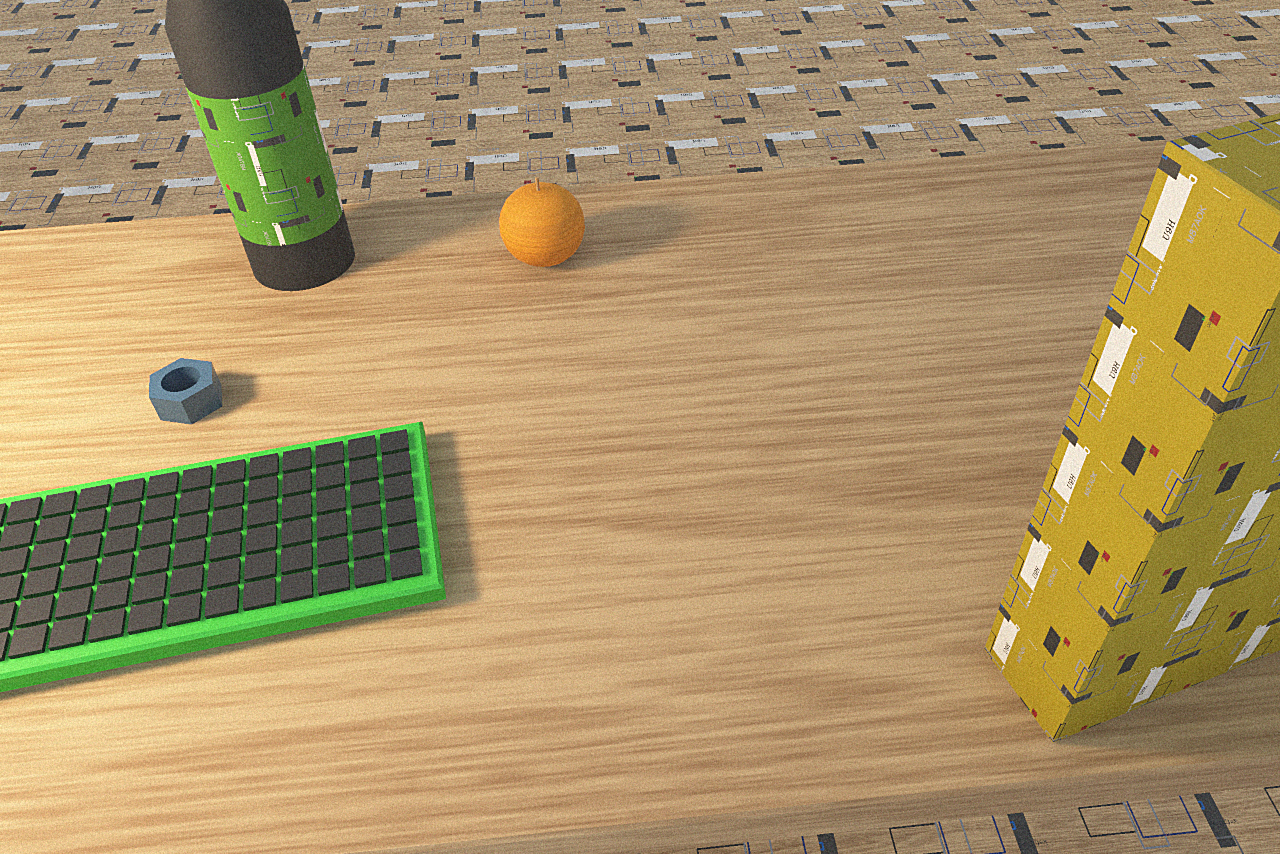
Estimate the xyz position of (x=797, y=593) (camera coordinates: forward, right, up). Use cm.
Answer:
(54.5, 8.4, -8.8)

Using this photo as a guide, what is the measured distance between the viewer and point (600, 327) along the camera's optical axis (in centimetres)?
71.0

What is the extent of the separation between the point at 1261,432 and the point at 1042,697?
0.587ft

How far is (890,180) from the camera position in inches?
32.79

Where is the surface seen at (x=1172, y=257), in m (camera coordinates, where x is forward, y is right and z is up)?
(0.330, 0.171, 0.054)

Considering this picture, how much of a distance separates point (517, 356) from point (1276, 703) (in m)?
0.471

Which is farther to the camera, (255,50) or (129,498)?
(255,50)

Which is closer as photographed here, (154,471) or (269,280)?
(154,471)

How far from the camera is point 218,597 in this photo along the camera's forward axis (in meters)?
0.535

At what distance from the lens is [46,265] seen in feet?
2.577

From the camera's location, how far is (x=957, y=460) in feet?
2.002

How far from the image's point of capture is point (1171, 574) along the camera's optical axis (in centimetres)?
40.1

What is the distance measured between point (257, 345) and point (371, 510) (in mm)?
204

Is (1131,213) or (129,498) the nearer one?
(129,498)

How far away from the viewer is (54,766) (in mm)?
488

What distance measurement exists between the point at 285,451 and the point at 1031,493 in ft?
1.431

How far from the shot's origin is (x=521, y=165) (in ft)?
7.059
